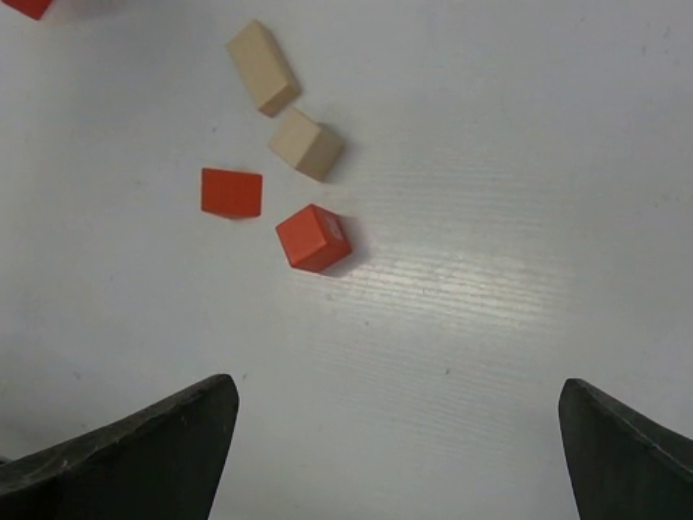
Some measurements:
- To bring the tan cube @ (303, 142) within the gripper's grasp, should the gripper travel toward the camera image's right side?
a) yes
b) no
- b
- Taking the gripper as zero, is the tan cube @ (303, 142)'s sideways error toward the camera's left or right?
a) left
b) right
- a
